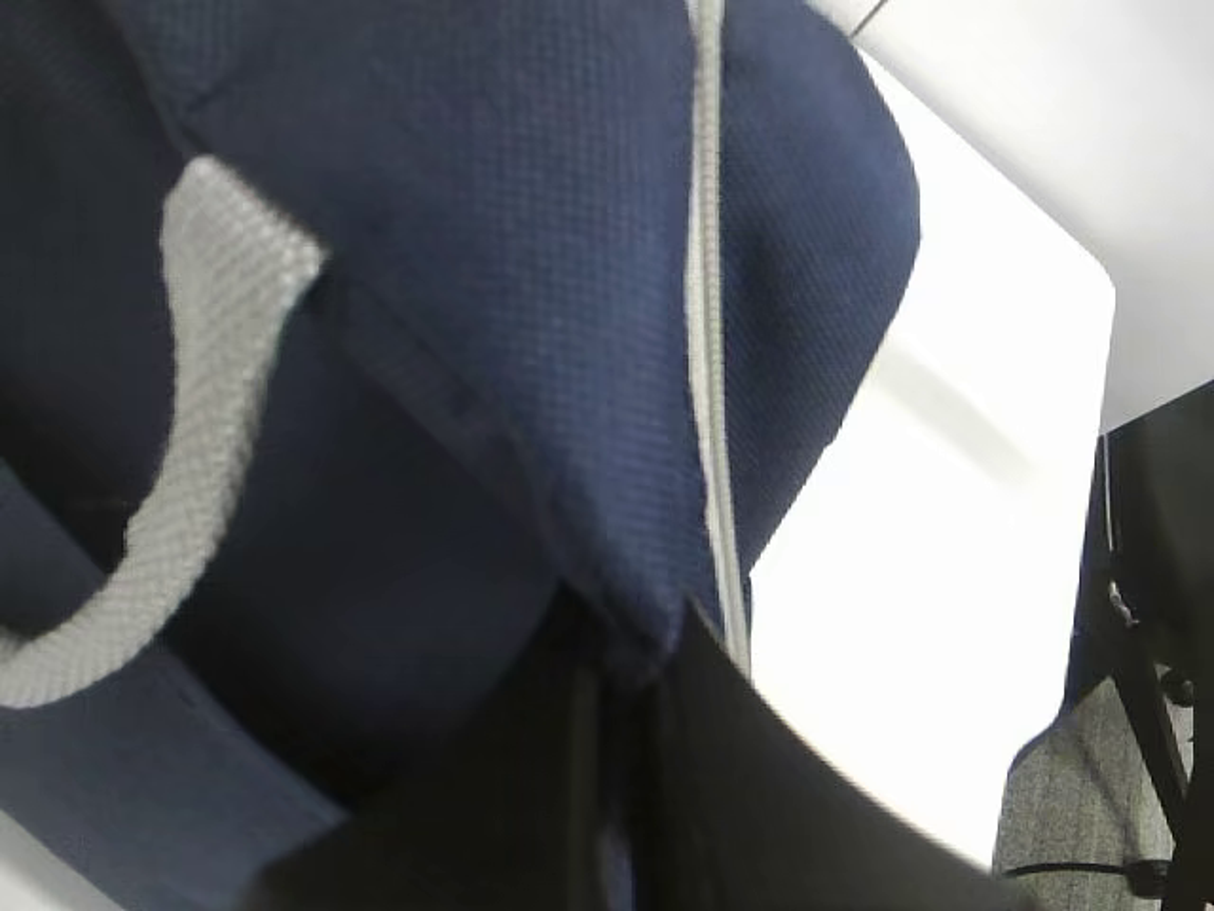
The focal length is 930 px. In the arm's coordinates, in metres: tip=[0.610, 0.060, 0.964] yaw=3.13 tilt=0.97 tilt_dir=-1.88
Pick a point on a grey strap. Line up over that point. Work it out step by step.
Grey strap: at (241, 251)
Spot straight below the gripper: (353, 846)
Offset right in the picture: about -0.055 m
Offset up in the picture: about 0.032 m
Picture right, in the arm's axes = (cos(yaw), sin(yaw)) = (cos(3.13), sin(3.13)) = (-1.000, 0.012)
Picture up, in the arm's axes = (-sin(yaw), cos(yaw)) = (-0.012, -1.000)
Move = offset right * picture right + offset up * picture up = -0.055 * (-1.000, 0.012) + 0.032 * (-0.012, -1.000) = (0.055, -0.033) m
Goal = tip + move = (0.610, 0.060) + (0.055, -0.033) = (0.665, 0.027) m
Length of the move = sqrt(0.055^2 + (-0.033)^2) = 0.064 m
Lined up before the move (within 0.02 m)? 0.064 >= 0.02, so no
